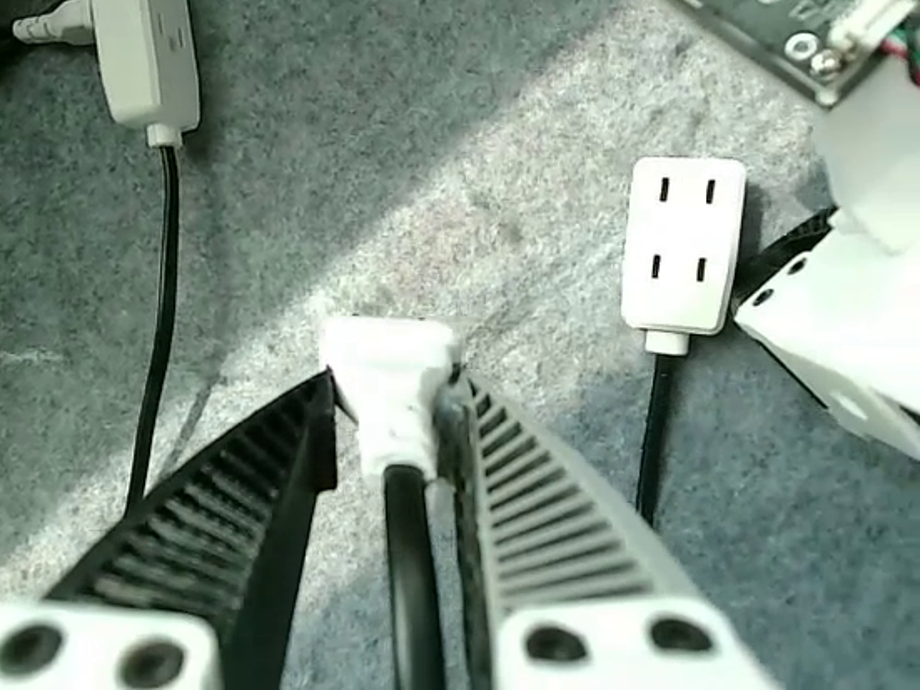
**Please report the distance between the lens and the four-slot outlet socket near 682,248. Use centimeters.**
About 22.2 centimeters.

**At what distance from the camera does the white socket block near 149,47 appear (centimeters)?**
Somewhere near 23.2 centimeters.

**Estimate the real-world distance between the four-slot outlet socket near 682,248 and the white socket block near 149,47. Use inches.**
Just about 6.7 inches.

